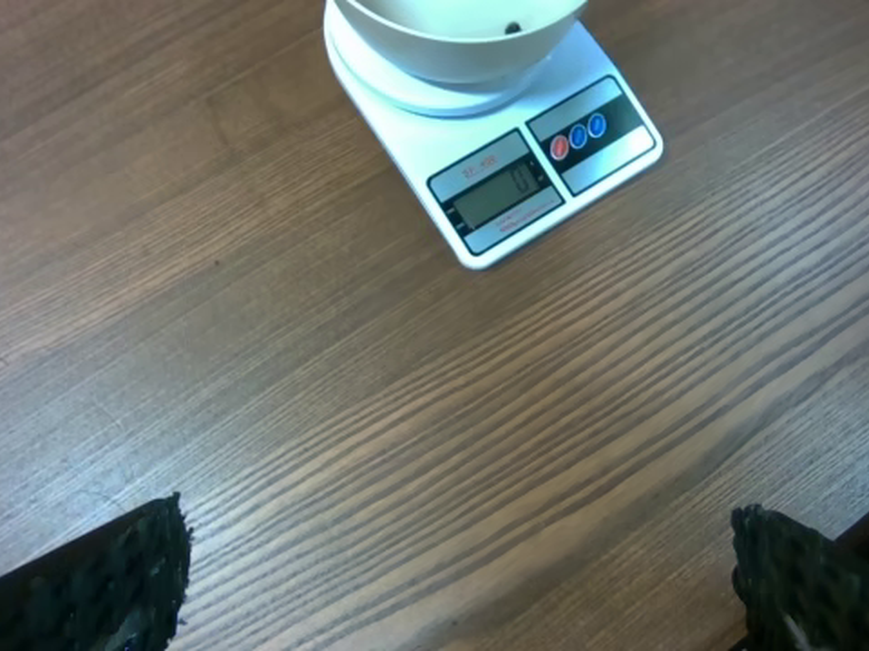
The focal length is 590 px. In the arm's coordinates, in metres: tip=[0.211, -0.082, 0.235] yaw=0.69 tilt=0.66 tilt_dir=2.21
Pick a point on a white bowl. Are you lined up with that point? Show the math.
White bowl: at (449, 53)
Going straight down, the gripper lands at: (455, 472)
Offset right in the image ≈ -0.007 m
Offset up in the image ≈ 0.203 m
Image right, in the arm's axes = (cos(yaw), sin(yaw)) = (cos(0.69), sin(0.69)) = (0.771, 0.637)
Image up, in the arm's axes = (-sin(yaw), cos(yaw)) = (-0.637, 0.771)
Move = offset right × image right + offset up × image up = -0.007 × (0.771, 0.637) + 0.203 × (-0.637, 0.771) = (-0.135, 0.152) m
Target = tip + move = (0.211, -0.082) + (-0.135, 0.152) = (0.076, 0.070) m
Length of the move = √((-0.135)² + 0.152²) = 0.203 m
Lined up (within 0.02 m)? 0.203 ≥ 0.02, so no
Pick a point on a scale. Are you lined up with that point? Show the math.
Scale: at (515, 147)
Going straight down, the gripper lands at: (455, 472)
Offset right in the image ≈ 0.033 m
Offset up in the image ≈ 0.193 m
Image right, in the arm's axes = (cos(yaw), sin(yaw)) = (cos(0.69), sin(0.69)) = (0.771, 0.637)
Image up, in the arm's axes = (-sin(yaw), cos(yaw)) = (-0.637, 0.771)
Move = offset right × image right + offset up × image up = 0.033 × (0.771, 0.637) + 0.193 × (-0.637, 0.771) = (-0.097, 0.170) m
Target = tip + move = (0.211, -0.082) + (-0.097, 0.170) = (0.114, 0.088) m
Length of the move = √((-0.097)² + 0.170²) = 0.196 m
Lined up (within 0.02 m)? 0.196 ≥ 0.02, so no
